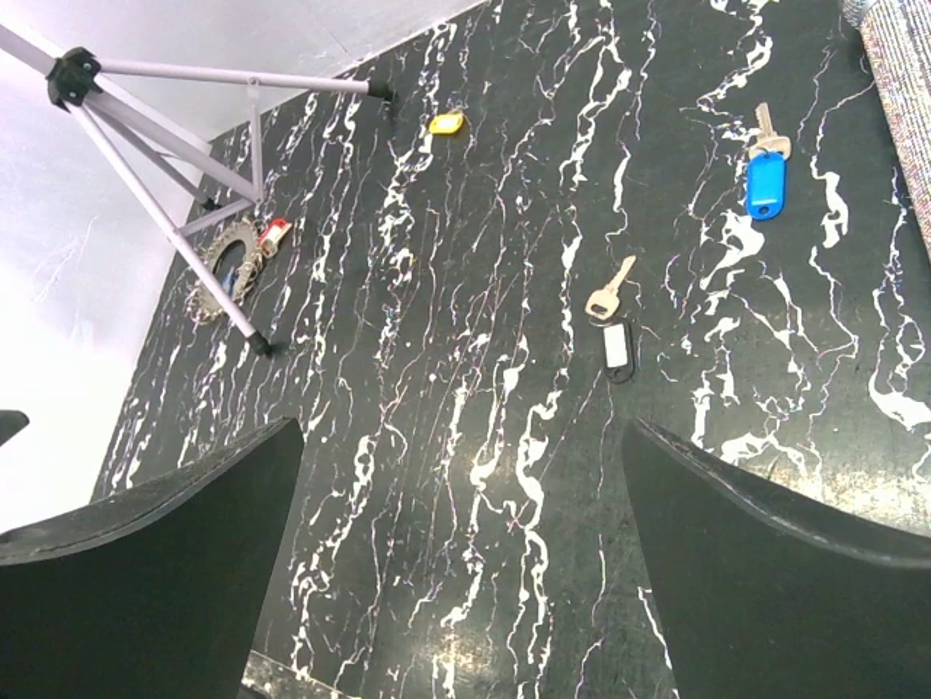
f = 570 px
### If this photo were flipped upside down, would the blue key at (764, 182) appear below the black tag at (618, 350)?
yes

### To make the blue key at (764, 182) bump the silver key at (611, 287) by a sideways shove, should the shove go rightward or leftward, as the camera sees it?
leftward

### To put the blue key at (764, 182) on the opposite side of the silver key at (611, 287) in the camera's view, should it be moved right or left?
left

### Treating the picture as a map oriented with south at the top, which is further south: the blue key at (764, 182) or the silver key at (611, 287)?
the blue key

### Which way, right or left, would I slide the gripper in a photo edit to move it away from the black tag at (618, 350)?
left

